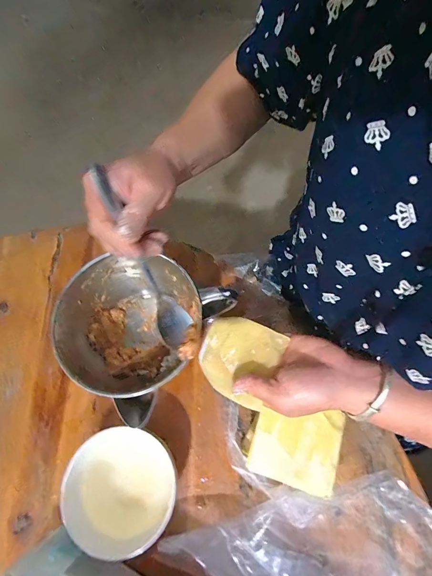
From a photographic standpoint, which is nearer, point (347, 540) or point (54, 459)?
point (347, 540)

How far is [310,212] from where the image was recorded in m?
0.249

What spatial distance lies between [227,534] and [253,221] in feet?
3.225

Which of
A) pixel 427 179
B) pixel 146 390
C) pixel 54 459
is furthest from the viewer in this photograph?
pixel 54 459

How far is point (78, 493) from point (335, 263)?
35.3 cm

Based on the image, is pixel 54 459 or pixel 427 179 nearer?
pixel 427 179

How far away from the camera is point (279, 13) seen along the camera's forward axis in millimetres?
258

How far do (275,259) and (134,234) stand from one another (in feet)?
0.838

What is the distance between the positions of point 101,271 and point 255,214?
86.3cm

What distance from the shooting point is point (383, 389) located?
0.243 metres

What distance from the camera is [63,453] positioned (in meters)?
0.366

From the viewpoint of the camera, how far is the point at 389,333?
0.223 meters

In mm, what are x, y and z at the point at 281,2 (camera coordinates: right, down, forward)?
(59, -256, 262)

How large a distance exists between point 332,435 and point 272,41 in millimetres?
391

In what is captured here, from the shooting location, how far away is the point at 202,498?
34.2 centimetres

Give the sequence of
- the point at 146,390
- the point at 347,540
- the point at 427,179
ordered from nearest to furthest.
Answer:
the point at 427,179 < the point at 146,390 < the point at 347,540

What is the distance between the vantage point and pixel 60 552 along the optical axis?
27.8 centimetres

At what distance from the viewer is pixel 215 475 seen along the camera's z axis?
0.354 metres

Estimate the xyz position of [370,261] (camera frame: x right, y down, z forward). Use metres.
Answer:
(0.110, -0.019, 0.208)

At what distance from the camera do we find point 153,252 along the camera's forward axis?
10.28 inches

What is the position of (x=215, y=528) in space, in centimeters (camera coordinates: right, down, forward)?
(-0.1, 26.1, 31.8)

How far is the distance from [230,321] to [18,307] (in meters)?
0.326

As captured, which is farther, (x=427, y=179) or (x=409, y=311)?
(x=409, y=311)
